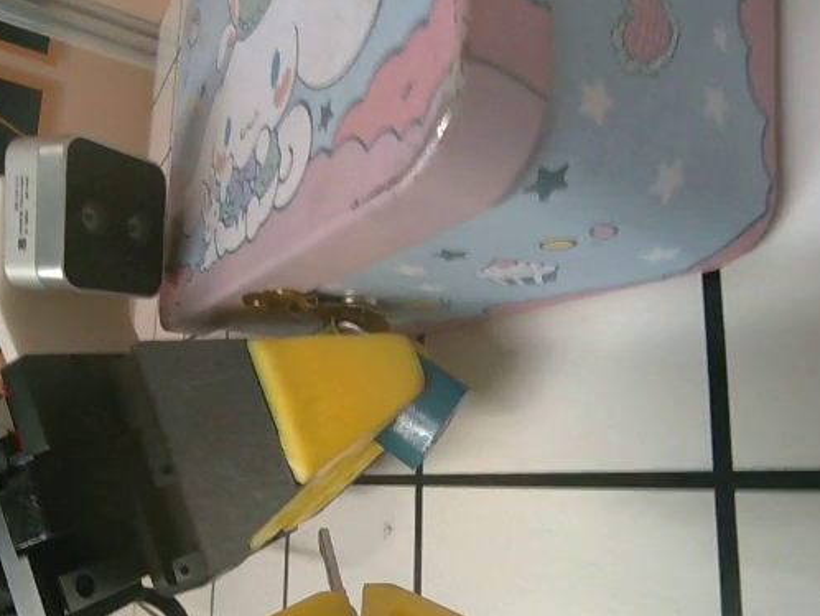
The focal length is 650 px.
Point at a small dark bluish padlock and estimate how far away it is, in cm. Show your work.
Location: (423, 417)
Opposite edges: (397, 456), (446, 371)
Span in pixels = sqrt((446 - 397)^2 + (456 - 371)^2) = 98 px
Real span: about 2.5 cm
Depth = focal length * real span / span in pixels = 650 * 2.5 / 98 = 16.6 cm
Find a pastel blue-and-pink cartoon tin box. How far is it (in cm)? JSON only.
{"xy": [591, 132], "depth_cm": 9.2}
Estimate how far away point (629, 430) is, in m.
0.143
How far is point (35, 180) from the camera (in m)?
0.169
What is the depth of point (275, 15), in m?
0.145
